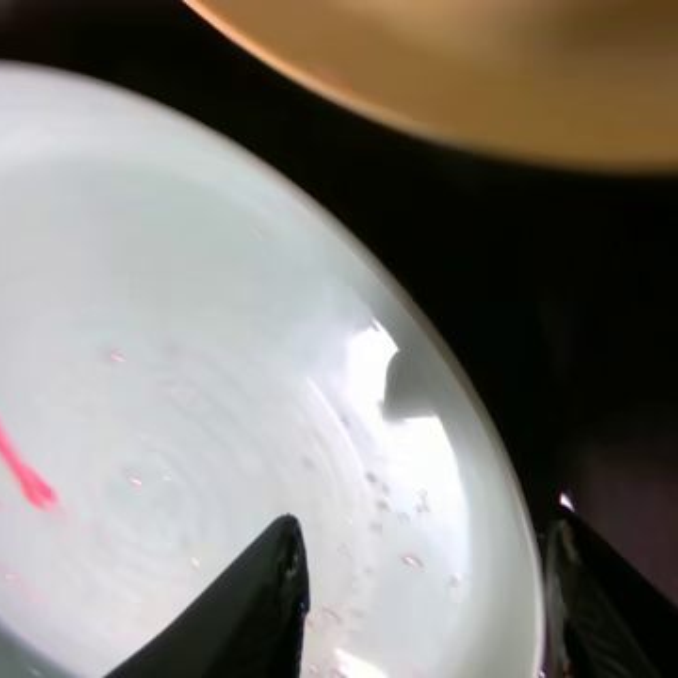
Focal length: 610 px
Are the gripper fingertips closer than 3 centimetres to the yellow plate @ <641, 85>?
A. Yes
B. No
B
